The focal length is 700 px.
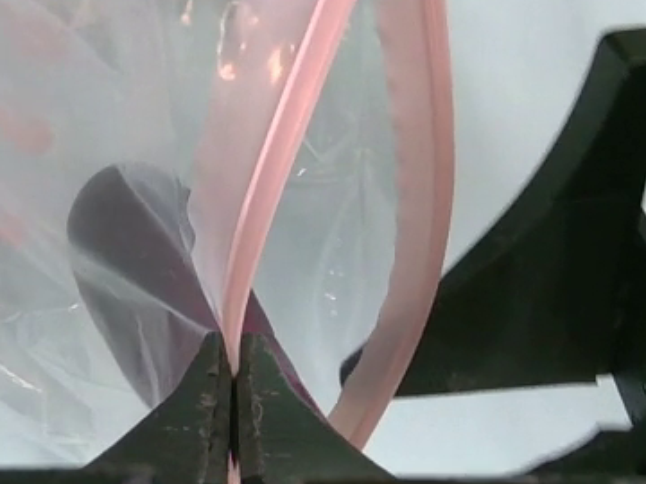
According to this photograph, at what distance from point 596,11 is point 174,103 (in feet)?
0.86

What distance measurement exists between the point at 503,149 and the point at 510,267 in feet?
0.72

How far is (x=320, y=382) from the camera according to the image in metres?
0.33

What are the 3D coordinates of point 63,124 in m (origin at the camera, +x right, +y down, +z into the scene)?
(-0.120, -0.055, 0.313)

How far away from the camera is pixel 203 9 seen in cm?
32.2

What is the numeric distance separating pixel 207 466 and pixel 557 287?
139 mm

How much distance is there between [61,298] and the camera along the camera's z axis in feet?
0.99

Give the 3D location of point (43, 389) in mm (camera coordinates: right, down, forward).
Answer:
(-123, 65, 297)

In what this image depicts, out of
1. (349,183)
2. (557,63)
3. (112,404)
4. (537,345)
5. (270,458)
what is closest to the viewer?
(270,458)

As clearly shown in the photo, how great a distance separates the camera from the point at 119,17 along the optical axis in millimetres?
322

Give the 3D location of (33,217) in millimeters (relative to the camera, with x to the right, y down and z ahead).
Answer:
(-131, -12, 305)

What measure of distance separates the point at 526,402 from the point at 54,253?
0.26m

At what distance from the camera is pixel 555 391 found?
0.41 m

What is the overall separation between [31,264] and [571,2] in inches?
13.07

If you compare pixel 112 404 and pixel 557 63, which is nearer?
pixel 112 404

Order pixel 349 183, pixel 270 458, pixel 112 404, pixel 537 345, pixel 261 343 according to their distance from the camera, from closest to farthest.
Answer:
pixel 270 458
pixel 261 343
pixel 537 345
pixel 112 404
pixel 349 183

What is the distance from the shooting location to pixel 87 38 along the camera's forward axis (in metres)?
0.32

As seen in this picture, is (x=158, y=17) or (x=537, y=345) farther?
(x=158, y=17)

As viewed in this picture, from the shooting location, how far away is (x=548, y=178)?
0.611 feet

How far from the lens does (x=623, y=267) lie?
7.65 inches

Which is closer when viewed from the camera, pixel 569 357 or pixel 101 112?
pixel 569 357

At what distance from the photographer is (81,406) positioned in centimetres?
29.9

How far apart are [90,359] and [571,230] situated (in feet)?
0.69
